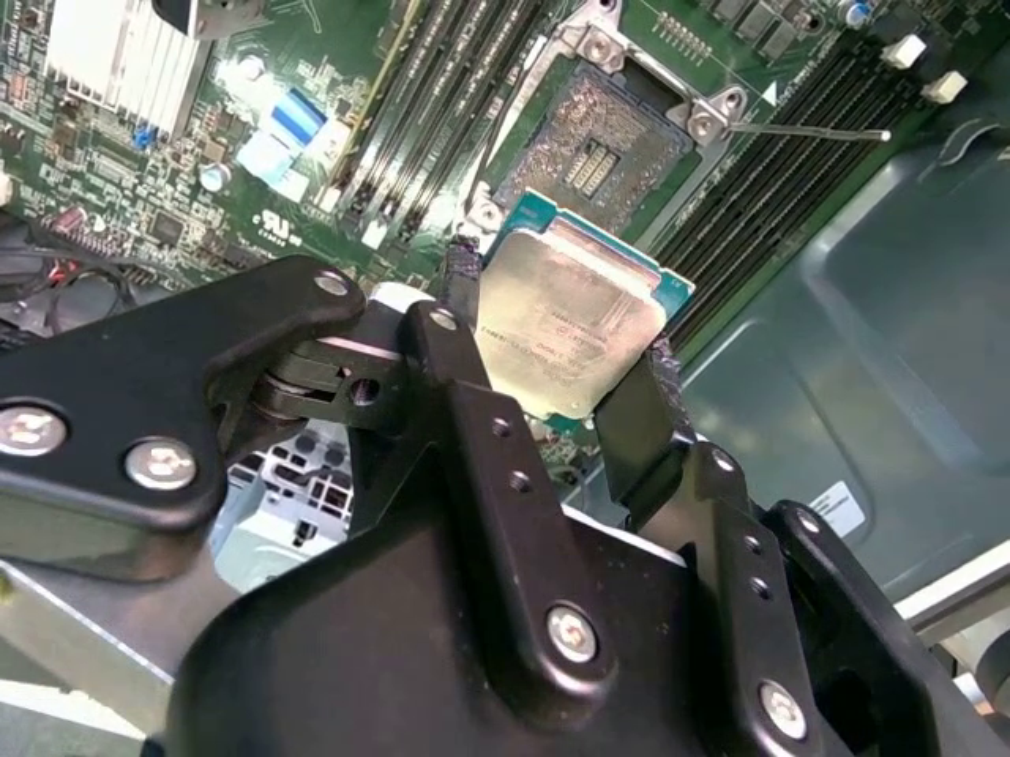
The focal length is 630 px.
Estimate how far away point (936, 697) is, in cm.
8.3
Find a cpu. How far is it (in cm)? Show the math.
Position in the image: (572, 308)
Endpoints: (483, 269), (633, 362)
Apparent span = √((633 - 483)² + (362 - 269)²) = 176 px
Actual span ≈ 4.2 cm
Distance from the camera = focal length · actual span / apparent span = 630 · 4.2 / 176 = 15.0 cm
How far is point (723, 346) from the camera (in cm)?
27.0
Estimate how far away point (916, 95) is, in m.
0.212
